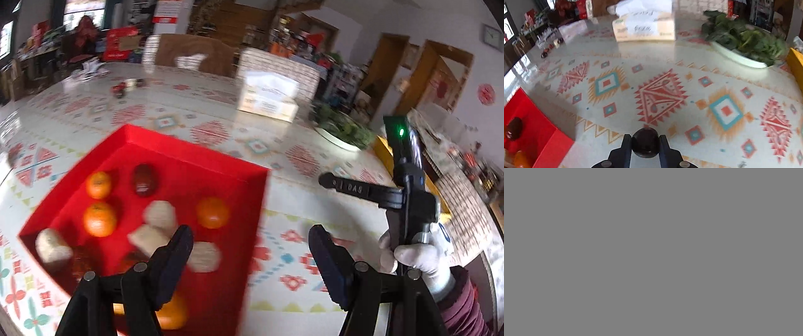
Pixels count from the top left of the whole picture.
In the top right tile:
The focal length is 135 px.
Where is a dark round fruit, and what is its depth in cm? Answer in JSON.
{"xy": [645, 146], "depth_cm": 10.9}
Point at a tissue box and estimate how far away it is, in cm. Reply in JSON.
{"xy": [644, 28], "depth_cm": 25.5}
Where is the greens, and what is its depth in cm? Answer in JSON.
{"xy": [743, 39], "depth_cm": 17.7}
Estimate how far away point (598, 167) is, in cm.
7.3
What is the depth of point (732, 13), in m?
1.31
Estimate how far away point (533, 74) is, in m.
0.32
